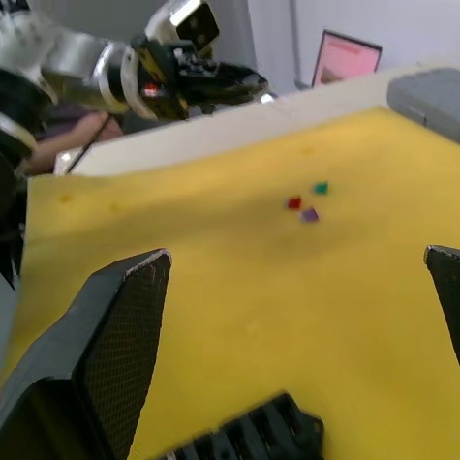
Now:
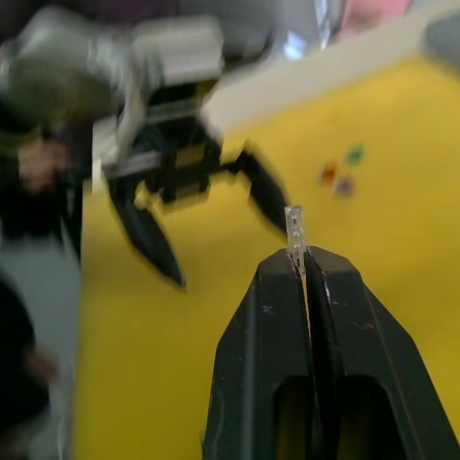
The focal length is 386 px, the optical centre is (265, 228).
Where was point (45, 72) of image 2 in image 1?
moved
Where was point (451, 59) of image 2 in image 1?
[416, 108]
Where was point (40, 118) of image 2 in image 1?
moved
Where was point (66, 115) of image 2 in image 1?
moved
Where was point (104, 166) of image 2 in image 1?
moved
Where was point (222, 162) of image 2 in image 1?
moved
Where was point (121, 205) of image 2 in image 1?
moved
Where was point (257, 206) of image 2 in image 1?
moved
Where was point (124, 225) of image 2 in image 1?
moved
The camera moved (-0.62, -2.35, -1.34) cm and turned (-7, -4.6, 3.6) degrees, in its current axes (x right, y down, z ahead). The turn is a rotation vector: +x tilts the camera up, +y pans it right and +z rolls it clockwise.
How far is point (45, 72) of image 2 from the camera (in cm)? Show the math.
Same point in image 1: it moved, so can't triangulate
Depth by eye ~ 26.3 cm
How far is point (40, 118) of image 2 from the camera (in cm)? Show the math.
Same point in image 1: it moved, so can't triangulate
Depth by eye ~ 30.3 cm
